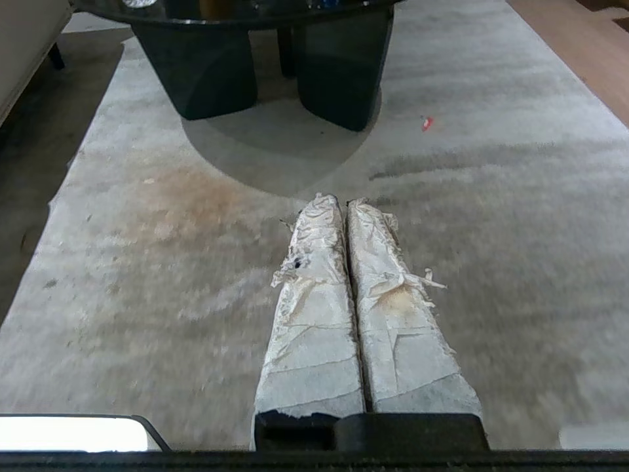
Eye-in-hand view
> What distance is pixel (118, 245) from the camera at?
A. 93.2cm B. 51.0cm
A
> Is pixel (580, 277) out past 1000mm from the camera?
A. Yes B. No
B
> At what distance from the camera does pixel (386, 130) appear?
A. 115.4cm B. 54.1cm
A
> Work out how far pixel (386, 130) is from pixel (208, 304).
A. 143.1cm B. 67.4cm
B
